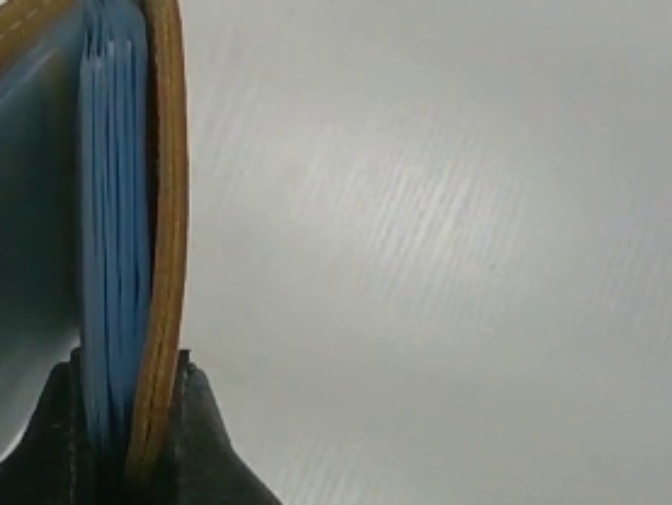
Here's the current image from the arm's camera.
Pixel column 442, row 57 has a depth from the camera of 408 mm.
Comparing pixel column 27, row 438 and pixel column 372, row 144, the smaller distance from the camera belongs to pixel column 27, row 438.
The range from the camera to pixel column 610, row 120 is 423 mm.
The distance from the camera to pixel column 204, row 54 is 389 mm.
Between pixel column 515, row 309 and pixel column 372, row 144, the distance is 92 mm.
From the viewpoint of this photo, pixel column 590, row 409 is 426 mm away.
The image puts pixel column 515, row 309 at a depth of 418 mm.
